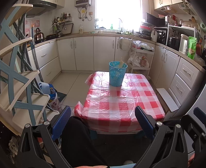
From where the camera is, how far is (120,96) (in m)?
0.506

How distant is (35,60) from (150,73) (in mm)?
1799

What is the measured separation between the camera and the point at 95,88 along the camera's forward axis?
56.9 centimetres

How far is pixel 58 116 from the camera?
8.2 cm

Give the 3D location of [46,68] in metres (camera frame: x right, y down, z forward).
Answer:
(-0.943, -0.265, 1.091)

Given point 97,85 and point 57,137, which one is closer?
point 57,137

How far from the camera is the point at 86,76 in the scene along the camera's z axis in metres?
1.520

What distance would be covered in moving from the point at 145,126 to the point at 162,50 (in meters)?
1.346

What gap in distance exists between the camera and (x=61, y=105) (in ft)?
3.066

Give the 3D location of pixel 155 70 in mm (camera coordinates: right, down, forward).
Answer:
(944, -252, 1168)

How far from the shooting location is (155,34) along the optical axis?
1.045 meters

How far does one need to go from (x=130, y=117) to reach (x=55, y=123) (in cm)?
38.7

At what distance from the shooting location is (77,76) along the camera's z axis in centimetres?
150.0

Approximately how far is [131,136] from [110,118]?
0.504 m

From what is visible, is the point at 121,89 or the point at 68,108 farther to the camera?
the point at 121,89

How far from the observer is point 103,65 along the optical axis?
4.856 feet

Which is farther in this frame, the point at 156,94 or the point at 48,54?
the point at 48,54
